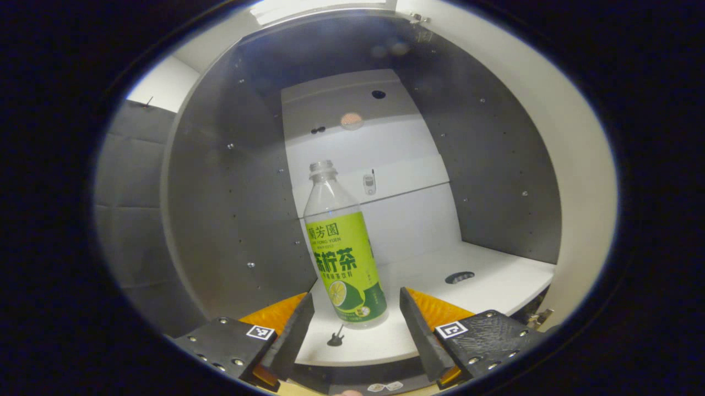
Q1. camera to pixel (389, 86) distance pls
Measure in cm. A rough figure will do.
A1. 43 centimetres

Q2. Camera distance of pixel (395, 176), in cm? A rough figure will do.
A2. 41 centimetres

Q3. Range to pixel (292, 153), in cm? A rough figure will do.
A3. 42 centimetres

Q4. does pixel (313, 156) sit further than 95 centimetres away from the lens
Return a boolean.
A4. false

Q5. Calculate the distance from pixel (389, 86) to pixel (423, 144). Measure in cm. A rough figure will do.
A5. 24 centimetres

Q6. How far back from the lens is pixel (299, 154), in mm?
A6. 419 millimetres

